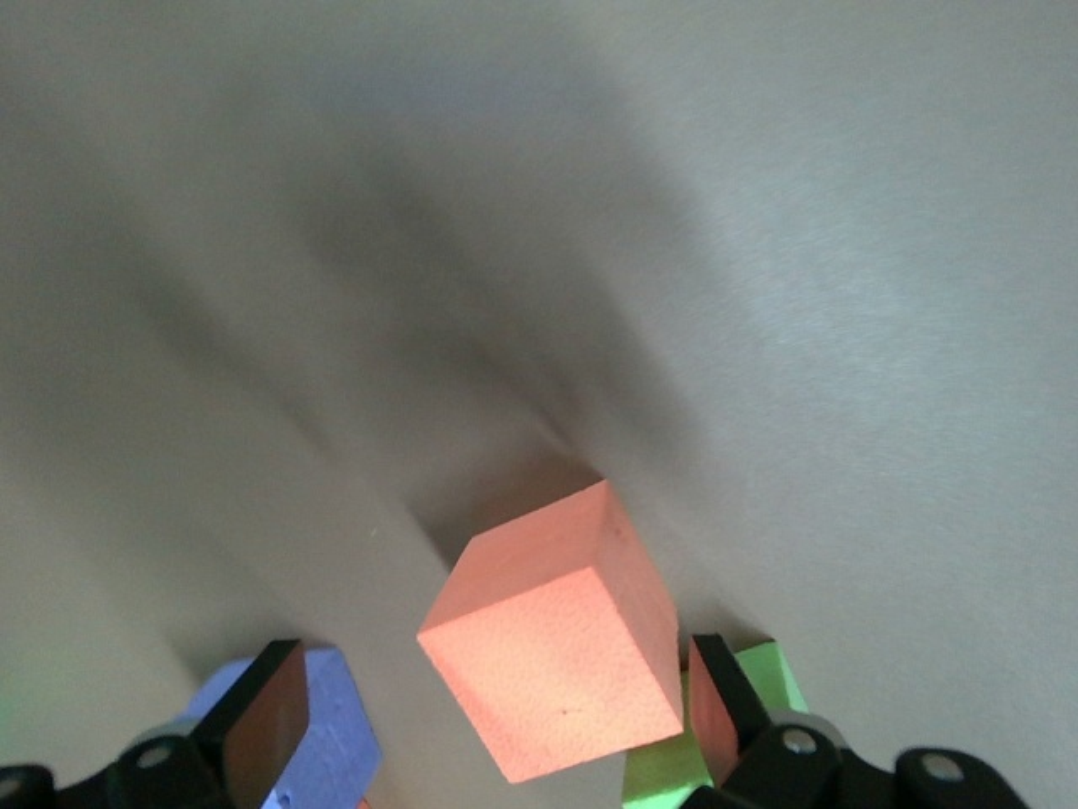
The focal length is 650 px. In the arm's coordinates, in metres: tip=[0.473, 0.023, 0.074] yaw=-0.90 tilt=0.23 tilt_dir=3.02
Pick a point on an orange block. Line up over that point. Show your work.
Orange block: at (555, 649)
Where the gripper would land: (523, 579)
Gap right in the picture ≈ 0.011 m
Gap up in the picture ≈ -0.019 m
Picture right, in the arm's axes = (cos(yaw), sin(yaw)) = (cos(-0.90), sin(-0.90)) = (0.622, -0.783)
Picture up, in the arm's axes = (-sin(yaw), cos(yaw)) = (0.783, 0.622)
Move = gap right × picture right + gap up × picture up = 0.011 × (0.622, -0.783) + (-0.019) × (0.783, 0.622) = (-0.008, -0.020) m
Target = tip + move = (0.473, 0.023) + (-0.008, -0.020) = (0.465, 0.003) m
Length of the move = √((-0.008)² + (-0.020)²) = 0.022 m
Already lined up (within 0.02 m)? 0.022 ≥ 0.02, so no
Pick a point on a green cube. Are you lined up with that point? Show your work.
Green cube: at (662, 771)
Where the gripper would land: (523, 579)
Gap right in the picture ≈ 0.044 m
Gap up in the picture ≈ -0.070 m
Picture right, in the arm's axes = (cos(yaw), sin(yaw)) = (cos(-0.90), sin(-0.90)) = (0.622, -0.783)
Picture up, in the arm's axes = (-sin(yaw), cos(yaw)) = (0.783, 0.622)
Move = gap right × picture right + gap up × picture up = 0.044 × (0.622, -0.783) + (-0.070) × (0.783, 0.622) = (-0.027, -0.078) m
Target = tip + move = (0.473, 0.023) + (-0.027, -0.078) = (0.446, -0.055) m
Length of the move = √((-0.027)² + (-0.078)²) = 0.083 m
Lined up (within 0.02 m)? 0.083 ≥ 0.02, so no
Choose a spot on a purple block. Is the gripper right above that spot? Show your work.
Purple block: at (330, 740)
Where the gripper would land: (523, 579)
Gap right in the picture ≈ -0.084 m
Gap up in the picture ≈ -0.097 m
Picture right, in the arm's axes = (cos(yaw), sin(yaw)) = (cos(-0.90), sin(-0.90)) = (0.622, -0.783)
Picture up, in the arm's axes = (-sin(yaw), cos(yaw)) = (0.783, 0.622)
Move = gap right × picture right + gap up × picture up = -0.084 × (0.622, -0.783) + (-0.097) × (0.783, 0.622) = (-0.128, 0.005) m
Target = tip + move = (0.473, 0.023) + (-0.128, 0.005) = (0.345, 0.028) m
Length of the move = √((-0.128)² + 0.005²) = 0.128 m
Lined up (within 0.02 m)? 0.128 ≥ 0.02, so no
